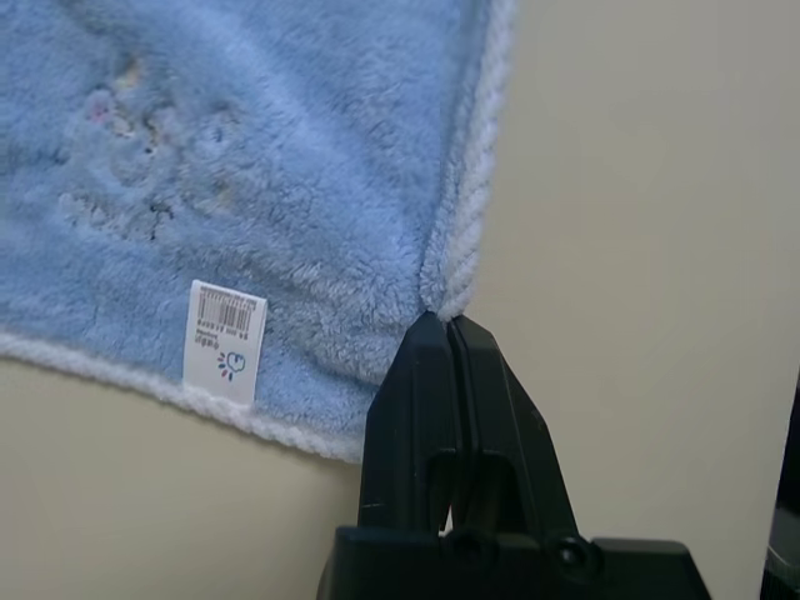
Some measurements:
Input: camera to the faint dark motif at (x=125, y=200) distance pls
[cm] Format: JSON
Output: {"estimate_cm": 13.2}
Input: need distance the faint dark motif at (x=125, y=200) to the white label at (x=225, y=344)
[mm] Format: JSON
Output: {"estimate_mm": 47}
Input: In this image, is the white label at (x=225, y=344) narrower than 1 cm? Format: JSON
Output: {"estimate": false}
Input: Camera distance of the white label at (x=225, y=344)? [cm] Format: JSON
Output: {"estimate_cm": 13.1}
